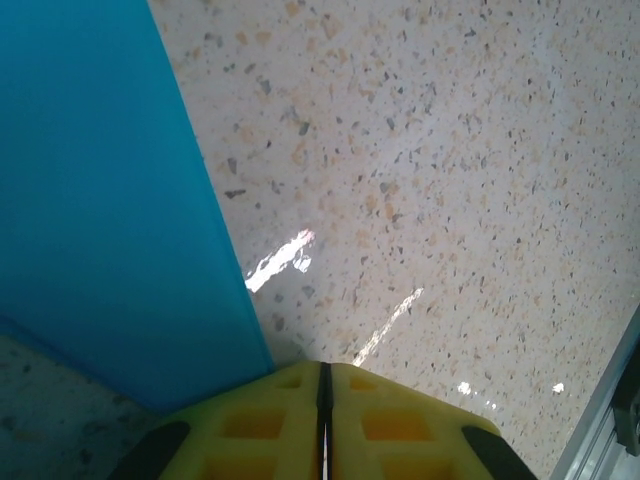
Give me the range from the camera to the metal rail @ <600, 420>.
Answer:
247 millimeters
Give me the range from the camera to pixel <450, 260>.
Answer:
122 millimeters
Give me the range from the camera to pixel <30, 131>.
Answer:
55 millimeters
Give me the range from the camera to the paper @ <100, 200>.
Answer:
61 millimeters
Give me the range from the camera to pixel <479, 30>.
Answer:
114 millimeters
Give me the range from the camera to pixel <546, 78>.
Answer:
142 millimeters
